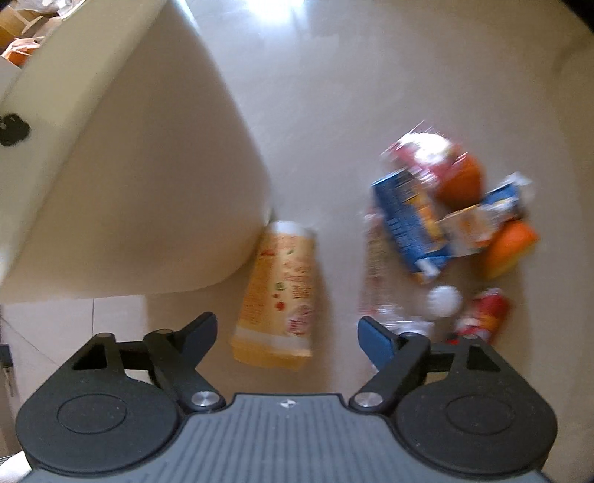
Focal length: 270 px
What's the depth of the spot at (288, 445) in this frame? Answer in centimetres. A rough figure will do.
4 cm
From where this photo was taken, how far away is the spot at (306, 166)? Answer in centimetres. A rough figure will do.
32 cm
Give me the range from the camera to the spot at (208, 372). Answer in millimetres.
307 mm
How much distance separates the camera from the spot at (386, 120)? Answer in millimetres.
314 mm
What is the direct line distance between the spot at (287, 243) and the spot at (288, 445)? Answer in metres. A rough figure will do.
0.22 m
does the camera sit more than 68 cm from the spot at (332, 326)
nope
